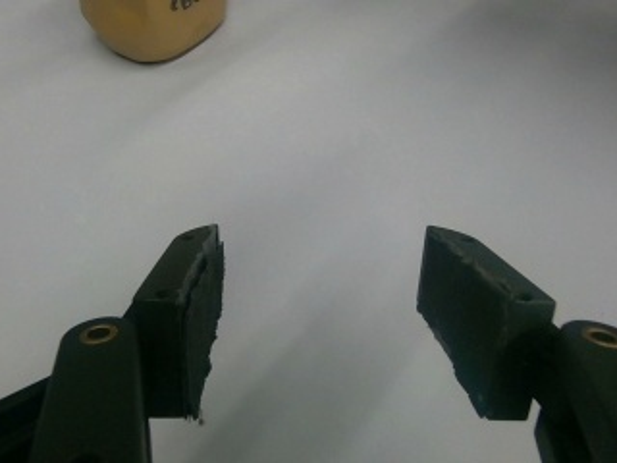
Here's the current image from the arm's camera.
measured depth of point column 573, row 112 (cm) ... 24.3
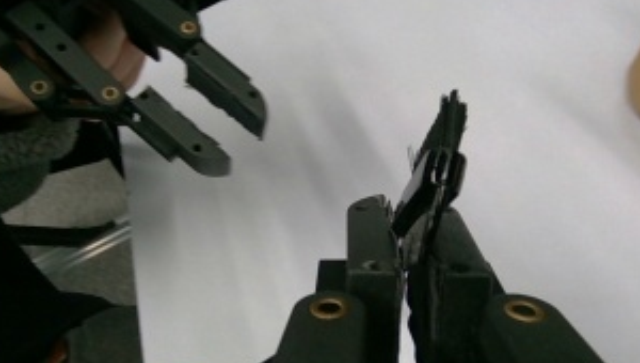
measured depth of point column 466, row 197 (cm) ... 24.4
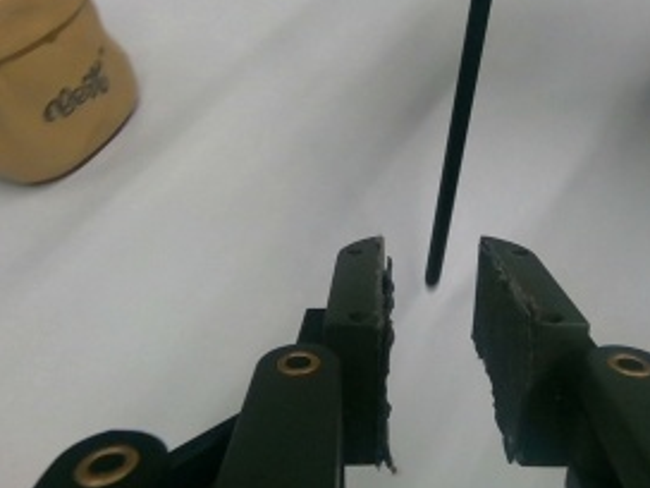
measured depth of point column 514, row 482 (cm) ... 16.8
